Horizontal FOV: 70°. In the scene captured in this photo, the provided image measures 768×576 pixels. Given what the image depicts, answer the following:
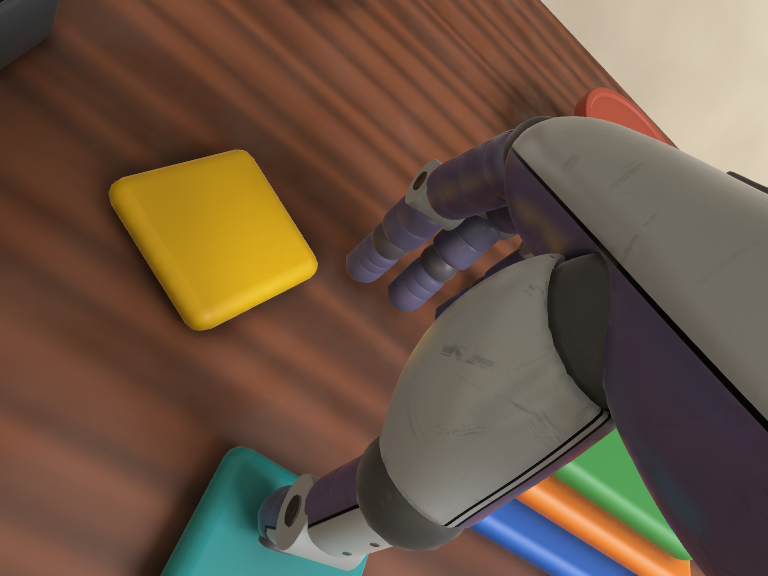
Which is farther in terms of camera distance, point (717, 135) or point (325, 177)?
point (717, 135)

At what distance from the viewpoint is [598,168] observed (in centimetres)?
9.3

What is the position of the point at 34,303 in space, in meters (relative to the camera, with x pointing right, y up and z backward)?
(-0.105, -0.005, -0.163)

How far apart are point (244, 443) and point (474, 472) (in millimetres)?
115

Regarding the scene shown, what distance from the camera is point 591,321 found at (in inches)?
3.04

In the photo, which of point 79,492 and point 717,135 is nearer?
point 79,492

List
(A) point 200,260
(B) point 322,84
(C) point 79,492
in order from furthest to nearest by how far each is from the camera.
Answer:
(B) point 322,84
(A) point 200,260
(C) point 79,492

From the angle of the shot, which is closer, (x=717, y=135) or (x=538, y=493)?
(x=538, y=493)

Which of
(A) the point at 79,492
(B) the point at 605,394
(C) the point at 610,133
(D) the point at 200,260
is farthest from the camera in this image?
(D) the point at 200,260

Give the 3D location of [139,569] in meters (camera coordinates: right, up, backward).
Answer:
(-0.068, -0.079, -0.153)

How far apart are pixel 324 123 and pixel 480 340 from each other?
209 mm

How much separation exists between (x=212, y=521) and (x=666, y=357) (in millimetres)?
138

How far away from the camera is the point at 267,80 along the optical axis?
0.257 metres

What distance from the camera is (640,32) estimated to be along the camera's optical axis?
1.834 meters

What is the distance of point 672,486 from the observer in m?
0.061

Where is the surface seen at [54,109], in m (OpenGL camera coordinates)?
(-0.115, 0.062, -0.190)

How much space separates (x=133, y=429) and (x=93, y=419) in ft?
0.038

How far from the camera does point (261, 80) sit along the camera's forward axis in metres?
0.255

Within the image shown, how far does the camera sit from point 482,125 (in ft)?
1.172

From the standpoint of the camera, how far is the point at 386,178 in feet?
0.918

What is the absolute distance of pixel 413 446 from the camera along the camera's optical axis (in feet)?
0.310

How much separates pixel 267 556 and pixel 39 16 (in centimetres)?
18.9

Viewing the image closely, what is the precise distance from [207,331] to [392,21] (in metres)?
0.246
